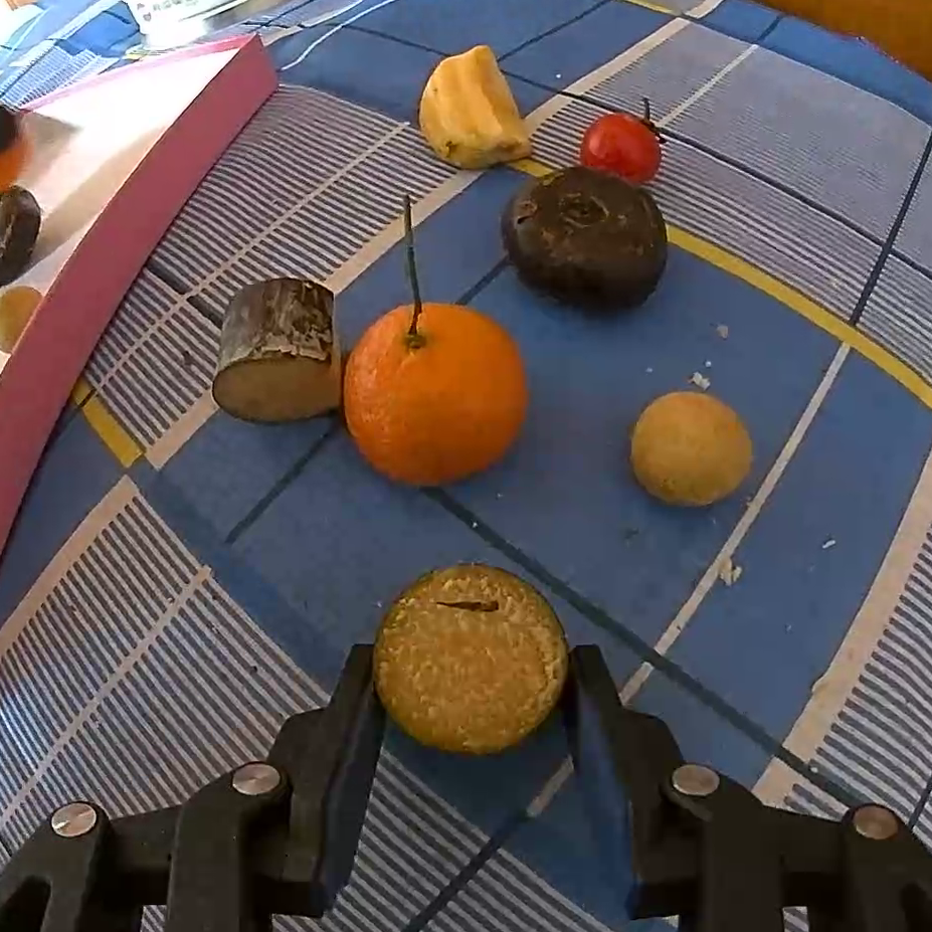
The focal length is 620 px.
Prompt: Told to pick the object farther left in the photo, which should the robot choose: the cut tan-faced fruit @ column 467, row 645 or the tan ball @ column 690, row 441?
Response: the cut tan-faced fruit

Prompt: Which side of the tan ball would you tap to send it away from the middle of the picture, left or right?
Response: left

Prompt: From the camera's viewpoint, should the cherry tomato @ column 623, row 146 be moved left or right to close the sideways gap to the cut tan-faced fruit @ column 467, row 645?
Response: left

